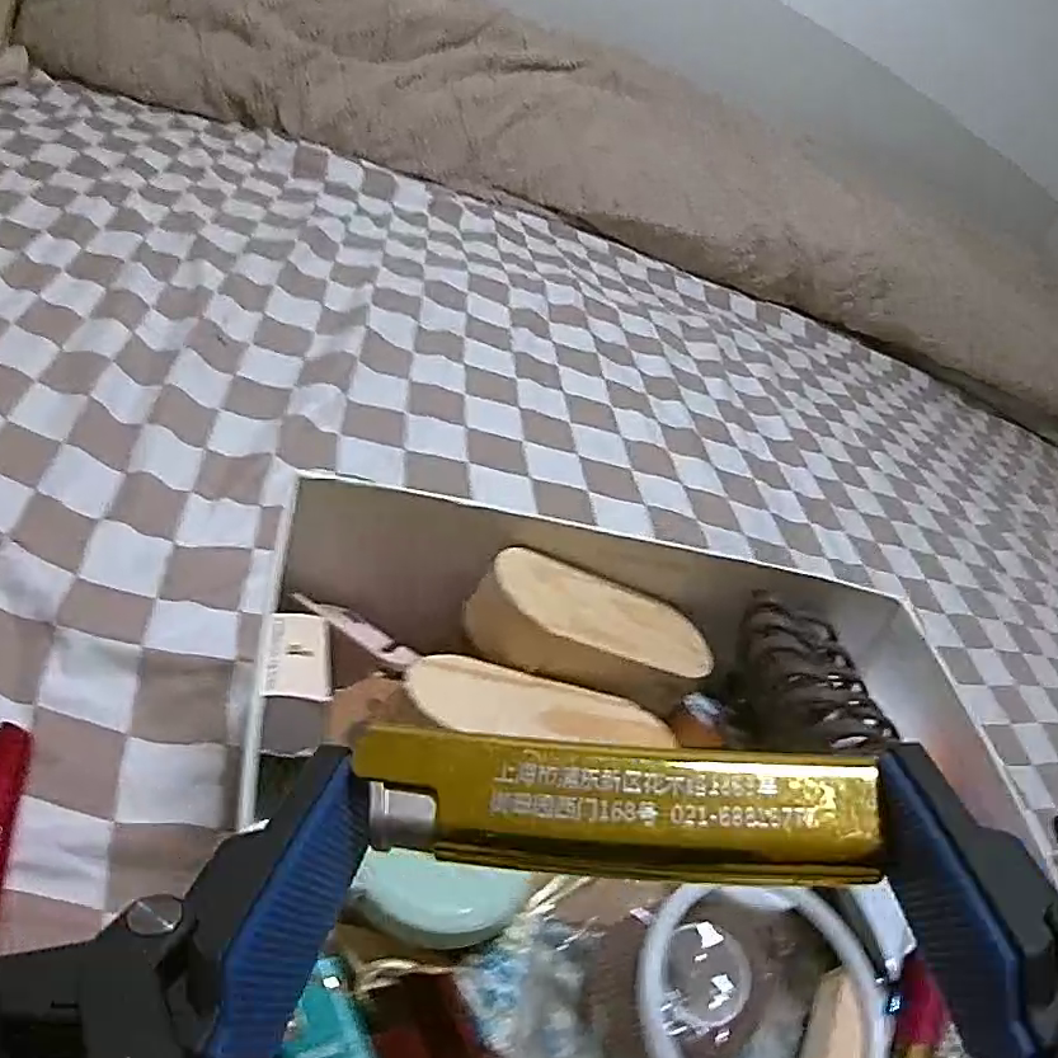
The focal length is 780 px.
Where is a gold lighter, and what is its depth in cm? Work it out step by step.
Pixel: (616, 812)
Endpoints: (613, 876), (622, 746)
Apparent size = √((622 - 613)² + (876 - 746)²) = 130 px
Actual size ≈ 1.8 cm
Distance from the camera = focal length × actual size / apparent size = 780 × 1.8 / 130 = 10.8 cm
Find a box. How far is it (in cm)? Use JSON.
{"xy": [404, 559], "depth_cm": 25.7}
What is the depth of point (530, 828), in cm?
9.9
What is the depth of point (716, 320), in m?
0.864
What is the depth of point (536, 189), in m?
0.854
